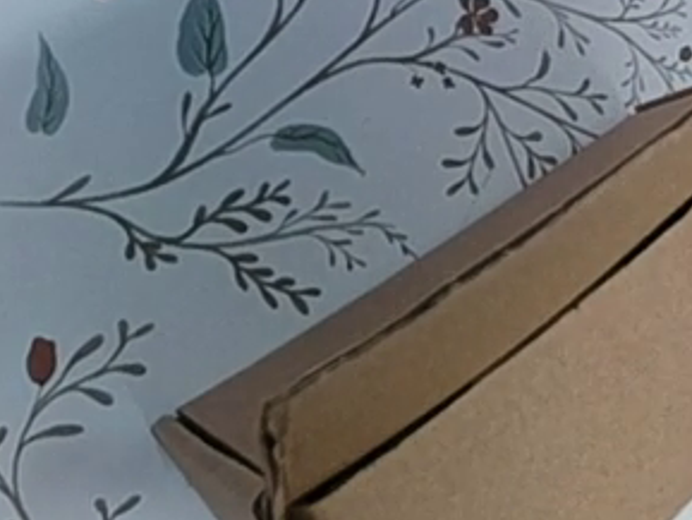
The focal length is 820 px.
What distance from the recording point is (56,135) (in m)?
0.19

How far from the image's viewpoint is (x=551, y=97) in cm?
25.3

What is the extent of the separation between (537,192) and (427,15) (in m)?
0.06

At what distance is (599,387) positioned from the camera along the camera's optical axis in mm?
130

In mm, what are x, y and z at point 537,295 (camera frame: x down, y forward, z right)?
(6, 125, 30)

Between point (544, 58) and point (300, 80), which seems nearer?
point (300, 80)

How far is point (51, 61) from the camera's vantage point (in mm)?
196

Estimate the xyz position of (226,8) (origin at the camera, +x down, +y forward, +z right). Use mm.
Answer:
(-69, 215, -33)

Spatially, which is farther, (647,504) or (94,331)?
(94,331)

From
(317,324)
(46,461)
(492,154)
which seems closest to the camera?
(46,461)

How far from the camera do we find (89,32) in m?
0.20

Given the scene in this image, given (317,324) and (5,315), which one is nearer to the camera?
(5,315)

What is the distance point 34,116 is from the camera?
193mm

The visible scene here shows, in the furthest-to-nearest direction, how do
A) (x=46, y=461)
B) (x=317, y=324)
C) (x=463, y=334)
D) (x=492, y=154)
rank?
(x=492, y=154)
(x=317, y=324)
(x=46, y=461)
(x=463, y=334)

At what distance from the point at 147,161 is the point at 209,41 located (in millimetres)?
38

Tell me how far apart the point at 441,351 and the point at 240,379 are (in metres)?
0.09

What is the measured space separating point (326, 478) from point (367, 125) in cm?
13.4

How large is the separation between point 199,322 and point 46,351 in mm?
39

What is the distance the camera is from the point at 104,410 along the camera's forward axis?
0.628 feet

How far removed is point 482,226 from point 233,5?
3.64 inches

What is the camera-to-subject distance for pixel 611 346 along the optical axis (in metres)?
0.13

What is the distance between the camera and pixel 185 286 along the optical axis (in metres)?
0.20

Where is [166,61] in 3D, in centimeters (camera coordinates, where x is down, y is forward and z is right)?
(-5.2, 20.7, -4.7)
